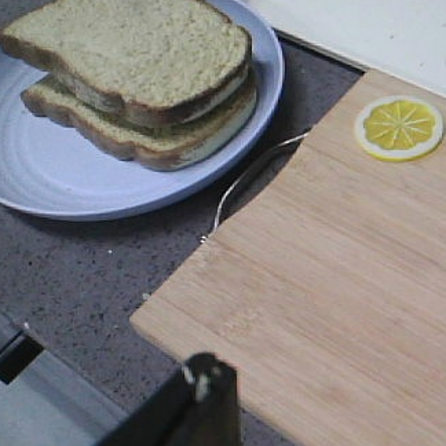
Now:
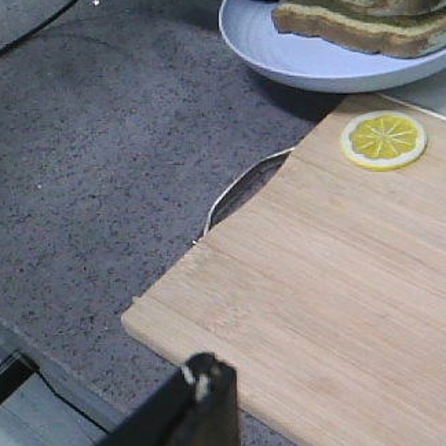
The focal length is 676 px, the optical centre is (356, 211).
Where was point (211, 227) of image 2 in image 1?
[221, 222]
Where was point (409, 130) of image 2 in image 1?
[426, 117]
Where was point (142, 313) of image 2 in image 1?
[152, 314]
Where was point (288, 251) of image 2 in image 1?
[299, 249]
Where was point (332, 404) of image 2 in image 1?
[343, 414]
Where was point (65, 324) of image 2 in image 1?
[75, 321]
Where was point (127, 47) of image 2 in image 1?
hidden
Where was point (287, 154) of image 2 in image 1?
[298, 142]
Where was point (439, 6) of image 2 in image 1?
moved
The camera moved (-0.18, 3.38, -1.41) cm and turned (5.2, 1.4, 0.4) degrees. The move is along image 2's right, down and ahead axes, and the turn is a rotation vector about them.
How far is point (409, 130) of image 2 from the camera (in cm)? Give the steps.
Match in image 1: (426, 117)
Lens distortion: small
With the camera's turn undone = (426, 117) rotated by (-5.2, -1.4, -0.4) degrees = (408, 179)
Parallax in y = 179 - 130 = 49 px
Pixels from centre = 179 - 211 = -32 px
Depth = (focal length * move down - pixels from centre * move ahead) / parallax = (676 * 3.38 - (-32) * (-1.41)) / 49 = (2284.88 - 45.12) / 49 = 2239.76 / 49 = 45.7 cm
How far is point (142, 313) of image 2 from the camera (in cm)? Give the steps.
Match in image 1: (152, 314)
Lens distortion: small
With the camera's turn undone = (152, 314) rotated by (-5.2, -1.4, -0.4) degrees = (131, 380)
Parallax in y = 380 - 313 = 67 px
Pixels from centre = 380 - 211 = 169 px
Depth = (focal length * move down - pixels from centre * move ahead) / parallax = (676 * 3.38 - 169 * (-1.41)) / 67 = (2284.88 - (-238.29)) / 67 = 2523.17 / 67 = 37.7 cm
